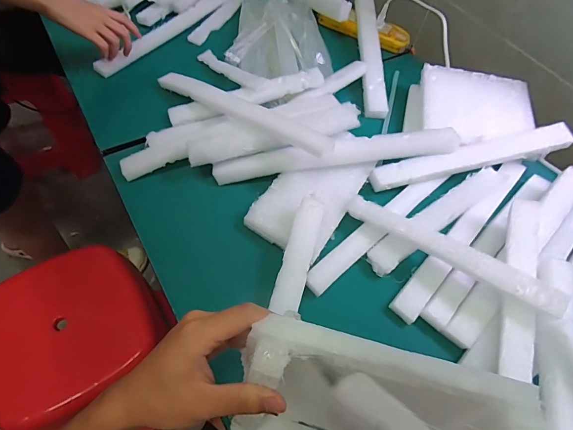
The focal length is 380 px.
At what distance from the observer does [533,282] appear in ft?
1.353

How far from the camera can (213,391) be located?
0.252m

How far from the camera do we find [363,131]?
0.637 meters

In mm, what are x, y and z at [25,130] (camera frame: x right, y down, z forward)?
(-1087, -353, 1514)

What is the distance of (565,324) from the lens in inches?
15.64

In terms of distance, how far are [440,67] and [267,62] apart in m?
0.292

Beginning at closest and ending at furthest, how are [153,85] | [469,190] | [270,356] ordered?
[270,356] → [469,190] → [153,85]

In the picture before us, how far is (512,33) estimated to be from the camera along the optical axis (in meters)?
0.742

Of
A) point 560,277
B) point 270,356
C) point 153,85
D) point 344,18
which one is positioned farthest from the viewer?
point 344,18

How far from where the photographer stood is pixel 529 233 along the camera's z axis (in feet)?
1.542

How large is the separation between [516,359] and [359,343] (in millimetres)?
253

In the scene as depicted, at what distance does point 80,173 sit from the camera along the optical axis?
1.538 m

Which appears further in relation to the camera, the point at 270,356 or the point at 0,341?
the point at 0,341

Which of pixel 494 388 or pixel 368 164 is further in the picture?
pixel 368 164

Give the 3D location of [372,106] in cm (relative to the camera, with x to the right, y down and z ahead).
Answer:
(14.1, -17.9, 63.6)

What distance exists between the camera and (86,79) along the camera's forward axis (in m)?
0.616

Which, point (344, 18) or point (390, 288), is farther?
point (344, 18)

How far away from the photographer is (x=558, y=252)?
49.7 cm

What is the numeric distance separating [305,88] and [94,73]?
0.355 metres

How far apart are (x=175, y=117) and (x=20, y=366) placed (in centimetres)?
51.6

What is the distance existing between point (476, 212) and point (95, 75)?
0.632 m

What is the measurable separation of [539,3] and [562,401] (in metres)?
0.653

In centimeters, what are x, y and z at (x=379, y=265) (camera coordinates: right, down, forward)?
(11.2, 6.2, 47.0)
